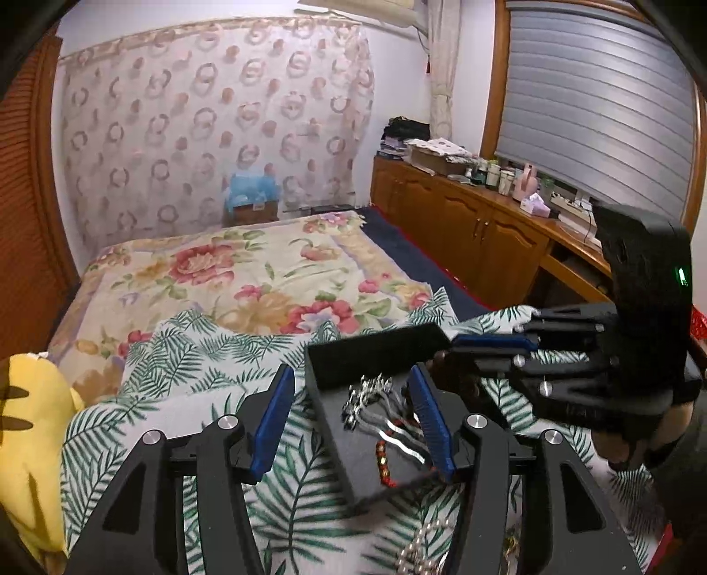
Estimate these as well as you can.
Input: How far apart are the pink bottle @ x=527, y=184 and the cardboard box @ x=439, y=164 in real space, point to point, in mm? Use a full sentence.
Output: The cardboard box @ x=439, y=164 lies at a distance from the pink bottle @ x=527, y=184 of about 569 millimeters.
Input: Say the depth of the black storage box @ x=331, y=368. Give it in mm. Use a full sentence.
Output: The black storage box @ x=331, y=368 is at a depth of 231 millimeters.
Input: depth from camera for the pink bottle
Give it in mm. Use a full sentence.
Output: Along the camera's viewing axis, the pink bottle is 1213 millimeters out.
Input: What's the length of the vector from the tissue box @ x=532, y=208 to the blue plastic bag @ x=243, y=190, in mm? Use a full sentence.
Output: The distance of the tissue box @ x=532, y=208 from the blue plastic bag @ x=243, y=190 is about 1780 millimeters.
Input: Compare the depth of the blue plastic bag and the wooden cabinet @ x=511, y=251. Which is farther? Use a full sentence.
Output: Between the wooden cabinet @ x=511, y=251 and the blue plastic bag, the one that lies farther from the camera is the blue plastic bag.
